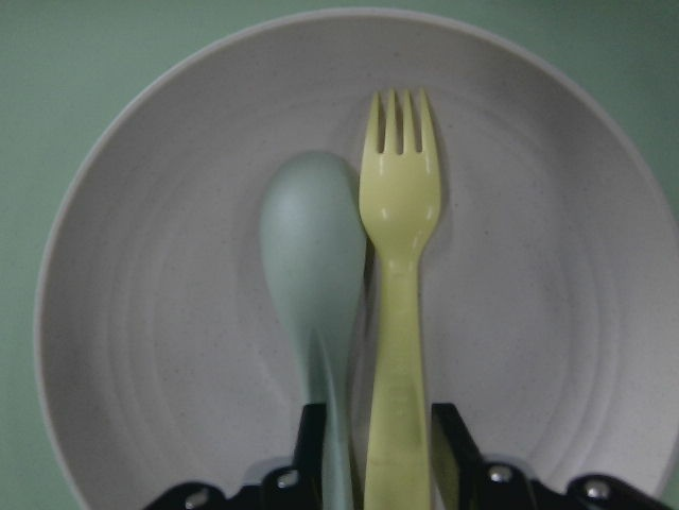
(1) Can you tell if the pale-yellow fork at (401,213) is more than 9.2 cm away from the camera? Reply YES or NO.
Solution: YES.
(2) Tell me the distance between the grey-green spoon at (313,244) and the off-white plate at (552,320).
Solution: About 8.7 cm.
(3) What's the camera's distance to the grey-green spoon at (313,244)?
Solution: About 15.8 cm.
